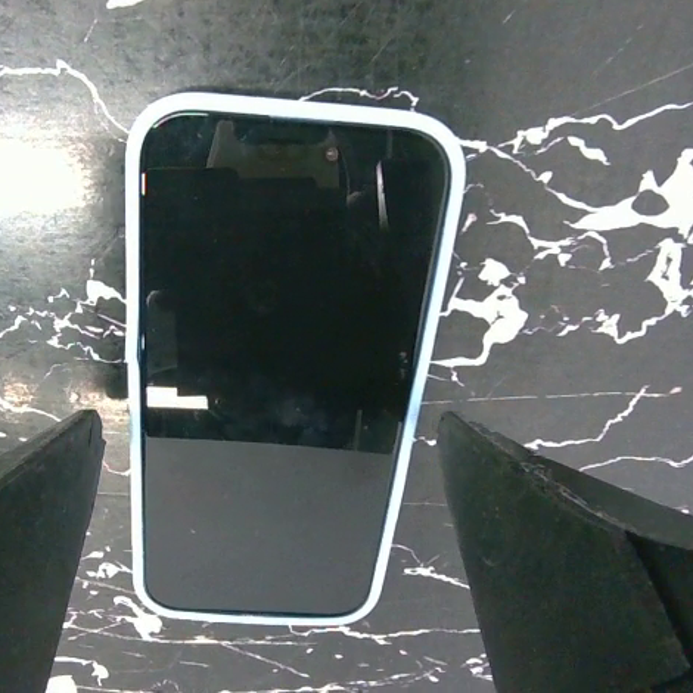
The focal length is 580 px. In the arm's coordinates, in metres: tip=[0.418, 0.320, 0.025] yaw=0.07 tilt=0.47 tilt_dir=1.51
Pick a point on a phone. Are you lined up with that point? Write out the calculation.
Phone: pixel (292, 224)
Where the gripper would land: (266, 410)
Error right in the image ≈ 0.006 m
Error up in the image ≈ 0.050 m
Image right, in the arm's axes = (cos(yaw), sin(yaw)) = (cos(0.07), sin(0.07)) = (0.998, 0.070)
Image up, in the arm's axes = (-sin(yaw), cos(yaw)) = (-0.070, 0.998)
Move = error right × image right + error up × image up = 0.006 × (0.998, 0.070) + 0.050 × (-0.070, 0.998) = (0.002, 0.050) m
Goal = tip + move = (0.418, 0.320) + (0.002, 0.050) = (0.420, 0.370) m
Distance to move = √(0.002² + 0.050²) = 0.050 m
Lined up (within 0.02 m)? 0.050 ≥ 0.02, so no
